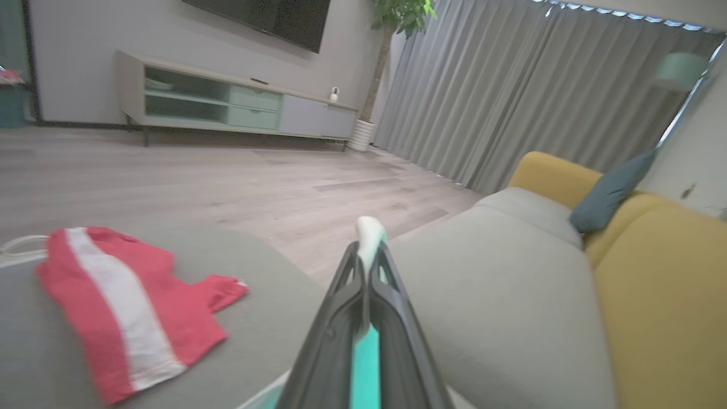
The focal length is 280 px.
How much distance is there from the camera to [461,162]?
3.525m

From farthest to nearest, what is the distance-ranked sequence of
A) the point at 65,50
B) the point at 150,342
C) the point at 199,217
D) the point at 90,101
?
the point at 90,101 → the point at 65,50 → the point at 199,217 → the point at 150,342

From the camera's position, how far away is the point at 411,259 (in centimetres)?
68.5

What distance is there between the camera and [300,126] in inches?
101.00

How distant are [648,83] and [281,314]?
147.21 inches

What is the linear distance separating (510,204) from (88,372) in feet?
5.725

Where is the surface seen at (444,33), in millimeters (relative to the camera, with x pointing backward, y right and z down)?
(-3391, 991, -2390)

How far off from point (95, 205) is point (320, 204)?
3.376ft

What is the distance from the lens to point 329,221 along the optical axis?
1.556 m

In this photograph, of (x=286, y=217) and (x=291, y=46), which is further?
(x=291, y=46)

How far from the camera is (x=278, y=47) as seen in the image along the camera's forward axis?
2.394m

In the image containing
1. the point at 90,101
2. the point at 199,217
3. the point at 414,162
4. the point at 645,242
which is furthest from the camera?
the point at 414,162

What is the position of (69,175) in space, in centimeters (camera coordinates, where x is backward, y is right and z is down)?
(-122.2, -134.8, -23.9)

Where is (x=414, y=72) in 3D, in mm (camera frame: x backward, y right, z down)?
(-3687, 668, -2056)

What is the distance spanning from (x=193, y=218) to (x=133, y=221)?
0.688 feet

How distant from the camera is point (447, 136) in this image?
3.579 m

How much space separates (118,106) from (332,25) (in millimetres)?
1971

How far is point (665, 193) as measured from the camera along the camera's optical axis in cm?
170.8

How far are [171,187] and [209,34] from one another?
4.354 ft

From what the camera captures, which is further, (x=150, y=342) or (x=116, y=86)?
(x=116, y=86)

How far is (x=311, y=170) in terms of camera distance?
226.2cm

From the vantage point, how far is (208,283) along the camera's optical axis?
0.376 m
